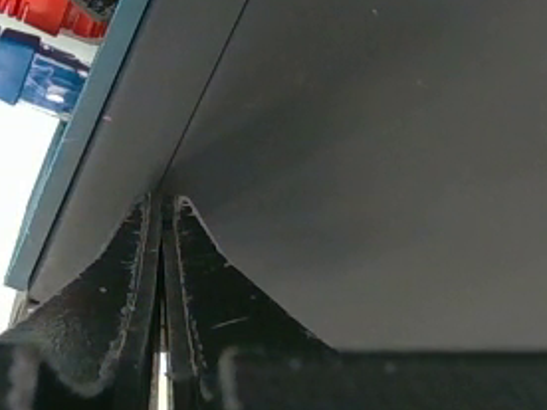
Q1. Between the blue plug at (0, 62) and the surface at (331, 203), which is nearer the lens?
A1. blue plug at (0, 62)

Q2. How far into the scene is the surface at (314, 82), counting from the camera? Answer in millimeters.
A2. 146

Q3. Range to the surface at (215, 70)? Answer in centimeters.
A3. 14.2

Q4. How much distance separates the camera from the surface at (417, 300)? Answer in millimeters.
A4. 171

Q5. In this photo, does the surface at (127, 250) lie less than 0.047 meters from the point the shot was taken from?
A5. no

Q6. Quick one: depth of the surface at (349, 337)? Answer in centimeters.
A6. 17.3

